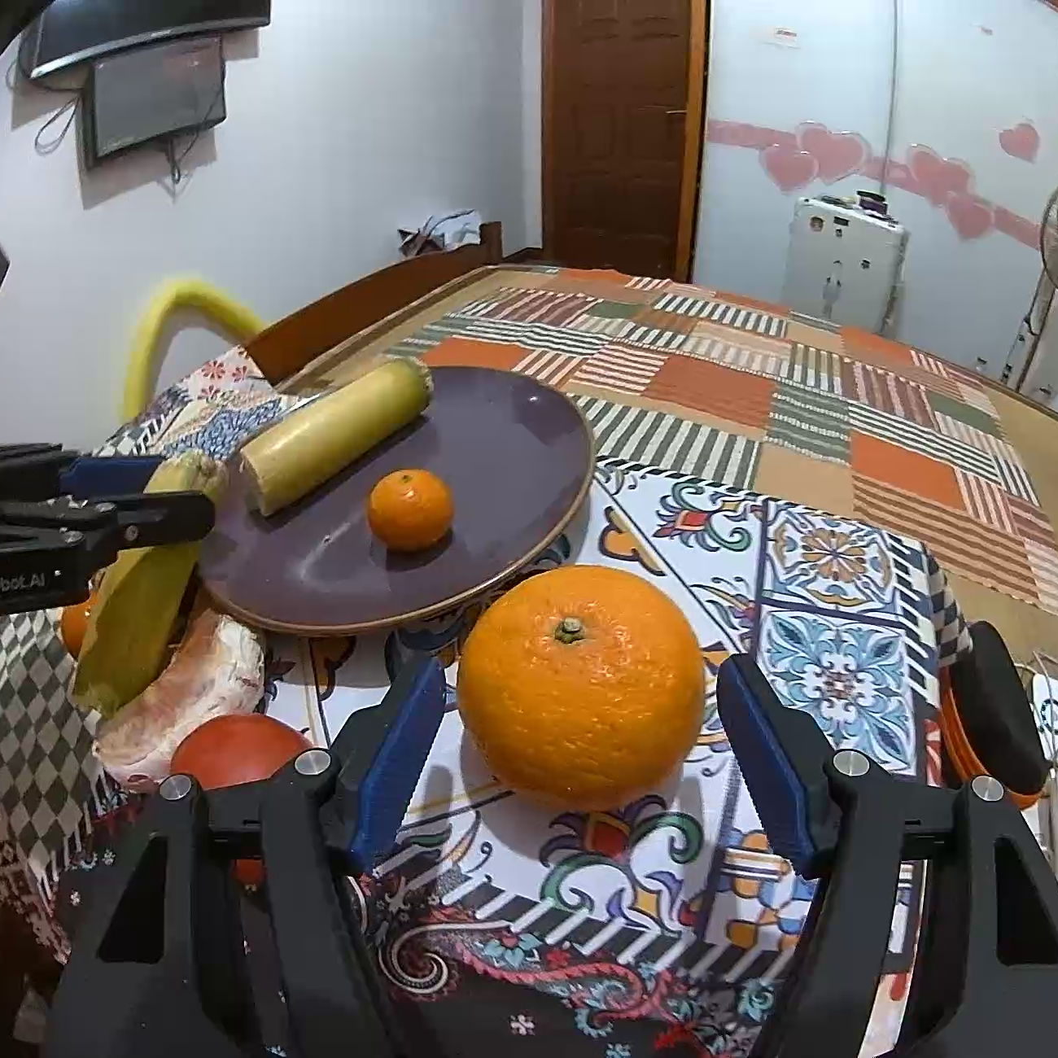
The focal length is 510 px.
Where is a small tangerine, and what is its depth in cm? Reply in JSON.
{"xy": [410, 509], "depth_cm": 17.8}
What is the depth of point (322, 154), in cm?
109.9
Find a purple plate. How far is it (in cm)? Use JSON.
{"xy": [504, 440], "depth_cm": 24.5}
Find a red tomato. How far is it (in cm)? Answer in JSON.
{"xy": [235, 754], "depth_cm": 9.4}
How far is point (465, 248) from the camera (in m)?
1.105
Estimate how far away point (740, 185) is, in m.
1.491
